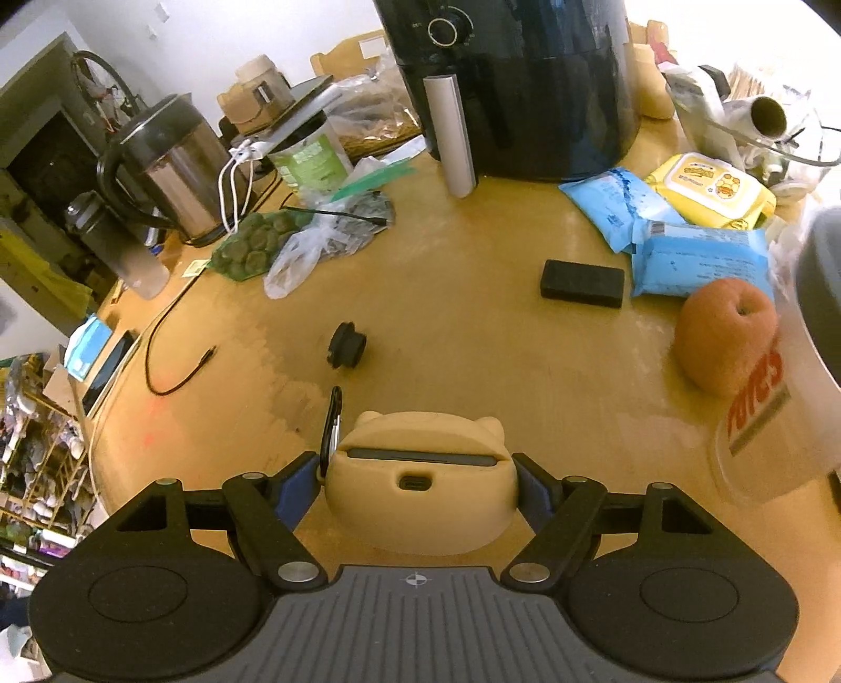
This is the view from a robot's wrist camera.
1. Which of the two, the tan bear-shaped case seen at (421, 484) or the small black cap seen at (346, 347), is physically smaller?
The small black cap
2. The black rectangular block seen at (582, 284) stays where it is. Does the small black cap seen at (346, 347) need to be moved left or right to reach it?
Right
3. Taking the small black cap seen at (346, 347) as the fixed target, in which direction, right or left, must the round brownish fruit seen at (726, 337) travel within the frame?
Left
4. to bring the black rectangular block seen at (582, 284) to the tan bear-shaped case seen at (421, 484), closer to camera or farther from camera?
Closer
